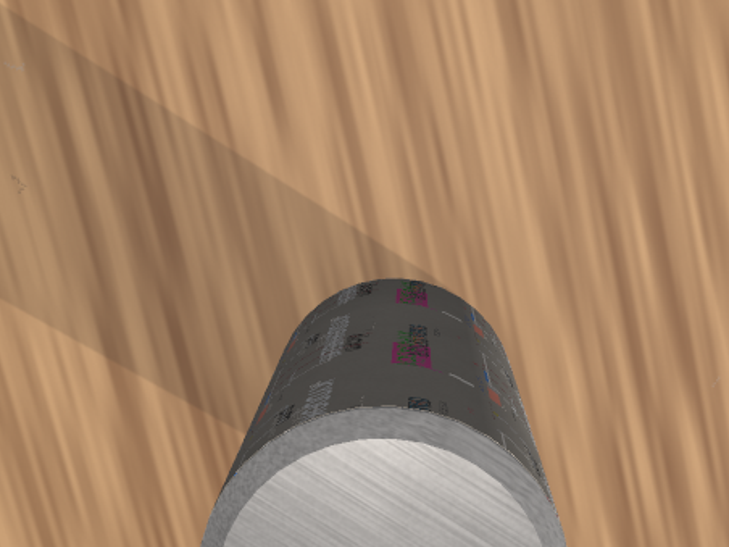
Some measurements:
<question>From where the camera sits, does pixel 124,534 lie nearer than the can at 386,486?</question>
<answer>No.</answer>
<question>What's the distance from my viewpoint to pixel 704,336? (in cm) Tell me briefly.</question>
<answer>The range from the camera to pixel 704,336 is 30.2 centimetres.</answer>
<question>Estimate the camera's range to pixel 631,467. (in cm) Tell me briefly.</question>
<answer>The camera is separated from pixel 631,467 by 31.0 centimetres.</answer>
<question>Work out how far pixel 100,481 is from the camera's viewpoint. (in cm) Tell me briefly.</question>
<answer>The range from the camera to pixel 100,481 is 31.8 centimetres.</answer>
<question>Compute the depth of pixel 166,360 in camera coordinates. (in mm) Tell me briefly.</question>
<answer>The camera is separated from pixel 166,360 by 310 millimetres.</answer>
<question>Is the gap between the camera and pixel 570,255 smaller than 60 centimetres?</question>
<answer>Yes.</answer>
